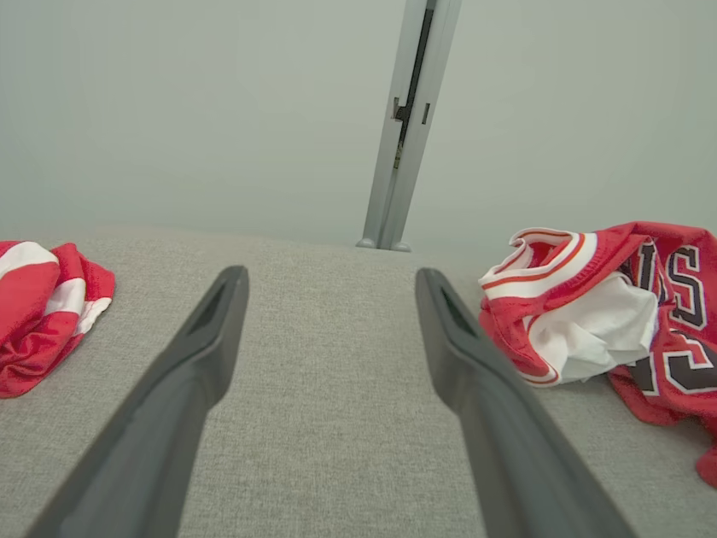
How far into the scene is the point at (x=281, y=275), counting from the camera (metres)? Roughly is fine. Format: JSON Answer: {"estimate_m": 0.38}
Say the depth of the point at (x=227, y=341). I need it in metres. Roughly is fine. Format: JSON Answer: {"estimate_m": 0.08}
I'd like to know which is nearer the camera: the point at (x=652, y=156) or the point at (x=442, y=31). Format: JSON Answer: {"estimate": "point at (x=442, y=31)"}
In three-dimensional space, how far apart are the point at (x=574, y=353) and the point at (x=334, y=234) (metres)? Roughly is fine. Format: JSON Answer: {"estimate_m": 0.55}
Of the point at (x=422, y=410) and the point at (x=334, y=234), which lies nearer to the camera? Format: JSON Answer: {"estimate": "point at (x=422, y=410)"}
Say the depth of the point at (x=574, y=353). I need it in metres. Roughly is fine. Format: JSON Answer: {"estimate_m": 0.29}
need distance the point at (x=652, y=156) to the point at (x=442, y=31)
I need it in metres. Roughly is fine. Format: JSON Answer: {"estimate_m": 0.47}
